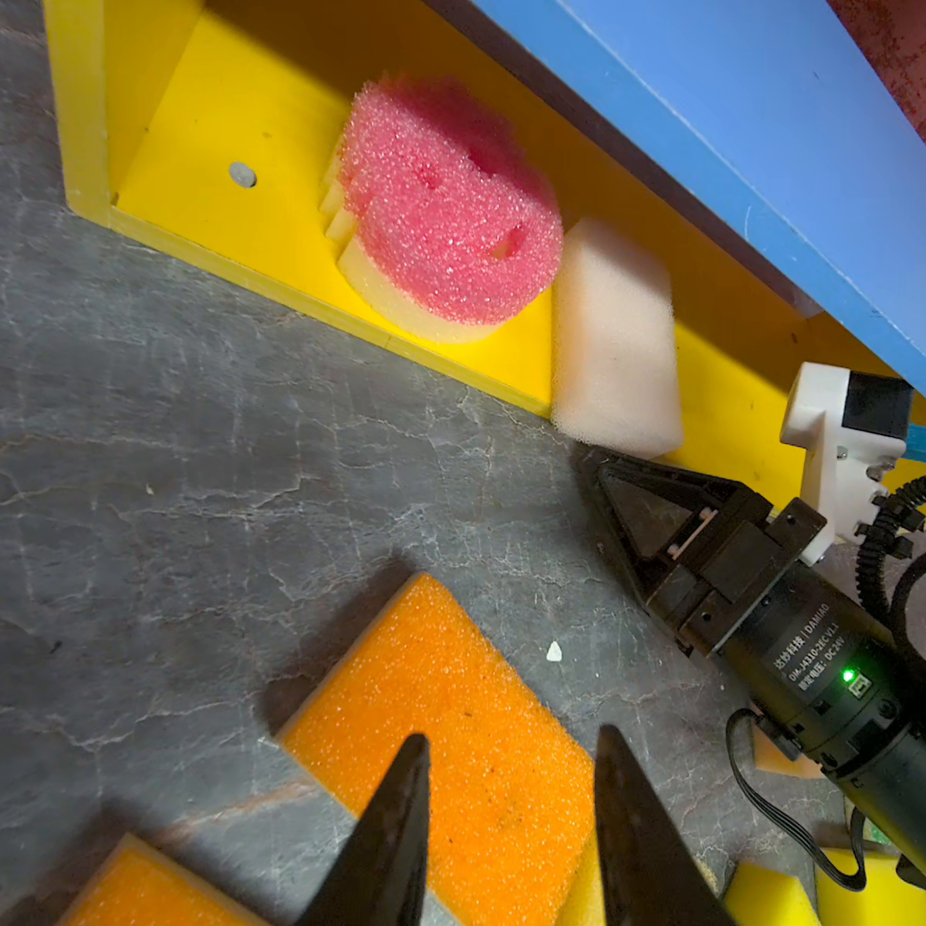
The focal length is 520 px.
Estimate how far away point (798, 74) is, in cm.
20.5
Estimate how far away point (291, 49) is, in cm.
22.9
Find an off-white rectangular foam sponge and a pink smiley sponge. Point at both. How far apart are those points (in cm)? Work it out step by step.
Off-white rectangular foam sponge: pixel (619, 407), depth ≈ 26.0 cm
Pink smiley sponge: pixel (438, 207), depth ≈ 20.3 cm
Difference across the image ≈ 10.6 cm
Depth difference = 26.0 - 20.3 = 5.7 cm
Total distance = √(difference across the image² + depth difference²) = √(10.6² + 5.7²) = 12.0 cm
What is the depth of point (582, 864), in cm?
19.7
